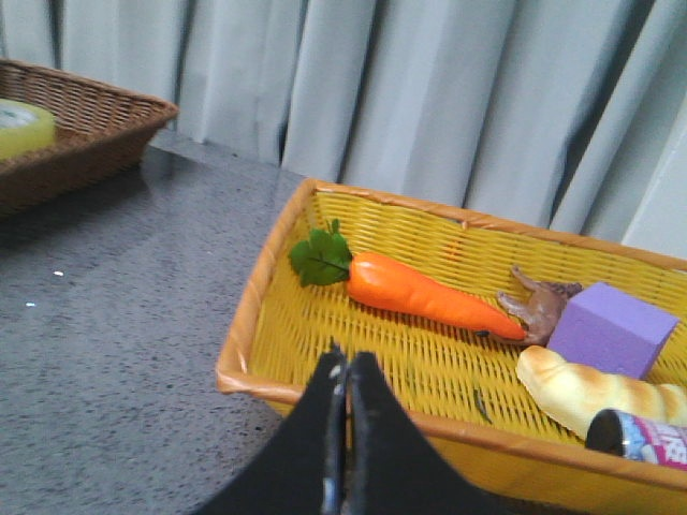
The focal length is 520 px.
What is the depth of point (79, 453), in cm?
25.6
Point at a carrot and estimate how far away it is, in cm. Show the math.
Pixel: (382, 283)
Edges: (296, 245), (498, 309)
Span in the image = sqrt((498 - 296)**2 + (309 - 245)**2) = 212 px
Real span ~ 16.2 cm
Depth = focal length * real span / span in the image = 520 * 16.2 / 212 = 39.7 cm
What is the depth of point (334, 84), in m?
0.62
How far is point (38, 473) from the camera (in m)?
0.24
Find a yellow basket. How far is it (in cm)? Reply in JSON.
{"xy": [449, 376], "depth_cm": 36.2}
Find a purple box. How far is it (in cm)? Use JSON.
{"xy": [609, 329], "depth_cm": 35.8}
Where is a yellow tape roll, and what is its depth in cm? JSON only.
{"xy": [27, 126], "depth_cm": 44.8}
